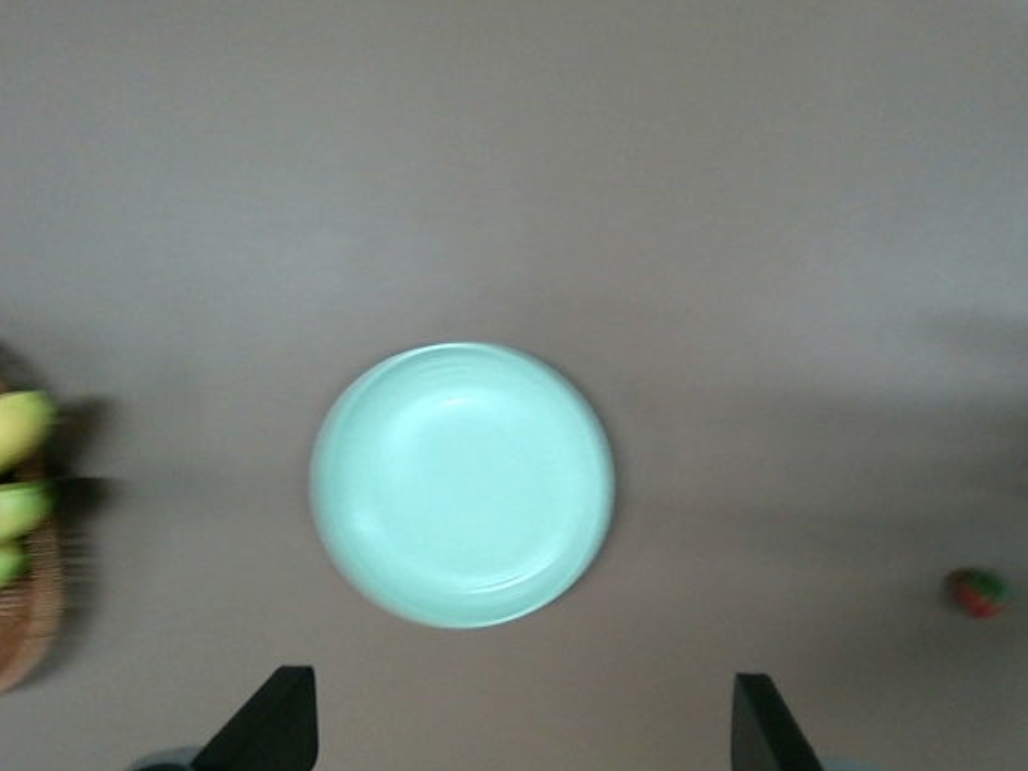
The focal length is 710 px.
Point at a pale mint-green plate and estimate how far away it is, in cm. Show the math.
Position in the image: (464, 463)
Endpoints: (461, 344), (461, 627)
Size in pixels = 627 - 344 = 283 px
Actual size ≈ 19.8 cm
Distance from the camera = focal length × actual size / size in pixels = 710 × 19.8 / 283 = 49.7 cm
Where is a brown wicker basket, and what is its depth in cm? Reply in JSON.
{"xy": [19, 614], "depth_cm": 51.1}
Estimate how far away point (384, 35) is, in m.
0.456
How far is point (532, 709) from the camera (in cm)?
53.4
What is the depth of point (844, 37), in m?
0.456
